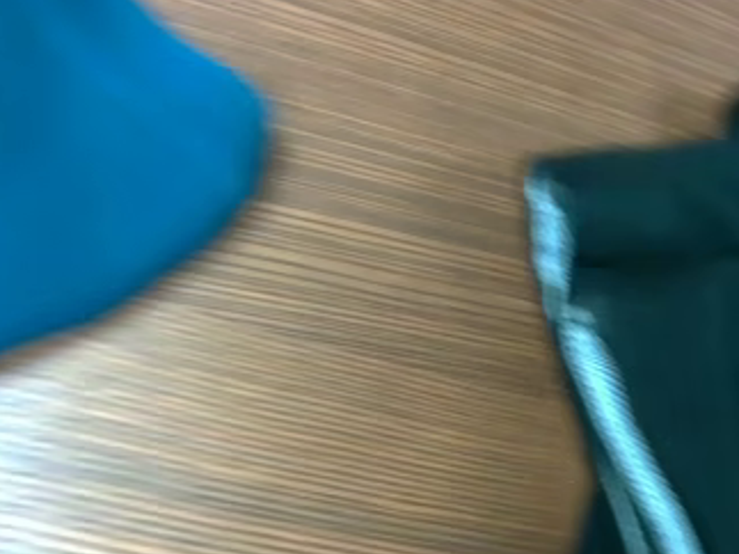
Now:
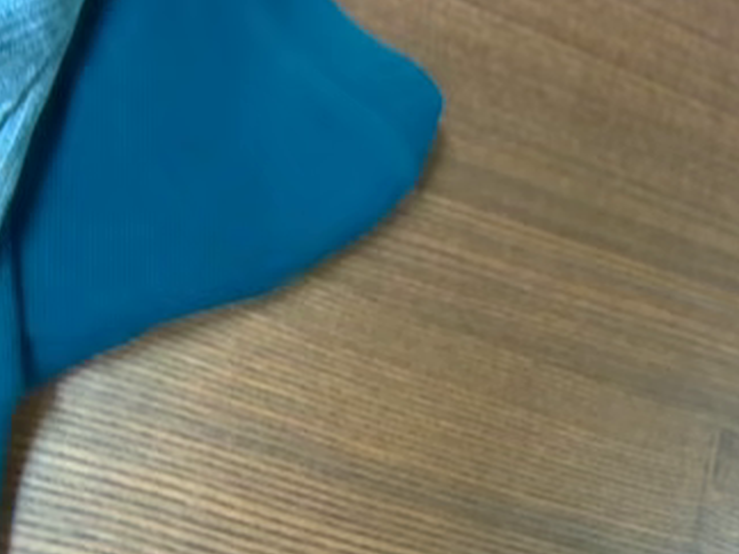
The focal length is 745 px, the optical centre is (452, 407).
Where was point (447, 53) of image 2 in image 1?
[282, 59]
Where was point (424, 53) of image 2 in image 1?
[257, 61]
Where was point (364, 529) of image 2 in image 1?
[219, 553]
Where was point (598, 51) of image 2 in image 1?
[444, 45]
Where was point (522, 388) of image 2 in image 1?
[382, 392]
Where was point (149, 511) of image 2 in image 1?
out of view
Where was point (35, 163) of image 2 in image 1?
out of view
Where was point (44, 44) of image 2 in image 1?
out of view
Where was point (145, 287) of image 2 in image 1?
out of view
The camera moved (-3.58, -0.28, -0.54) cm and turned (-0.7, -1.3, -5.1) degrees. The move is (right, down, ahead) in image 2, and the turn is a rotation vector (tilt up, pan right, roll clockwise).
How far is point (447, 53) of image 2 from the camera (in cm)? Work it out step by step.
Same point in image 1: (282, 59)
Lens distortion: small
Corrected for the turn = (282, 59) rotated by (0.7, 1.3, 5.1) degrees = (331, 36)
Parallax in x = 331 - 447 = -116 px
Pixels from centre = 331 - 452 = -121 px
Depth = (focal length * move right - pixels from centre * move ahead) / parallax = (745 * (-3.58) - (-121) * (-0.54)) / (-116) = (-2667.1 - 65.34) / (-116) = -2732.44 / (-116) = 23.6 cm
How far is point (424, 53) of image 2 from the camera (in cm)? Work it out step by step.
Same point in image 1: (257, 61)
Lens distortion: small
Corrected for the turn = (257, 61) rotated by (0.7, 1.3, 5.1) degrees = (306, 36)
Parallax in x = 306 - 424 = -118 px
Pixels from centre = 306 - 452 = -146 px
Depth = (focal length * move right - pixels from centre * move ahead) / parallax = (745 * (-3.58) - (-146) * (-0.54)) / (-118) = (-2667.1 - 78.84) / (-118) = -2745.94 / (-118) = 23.3 cm
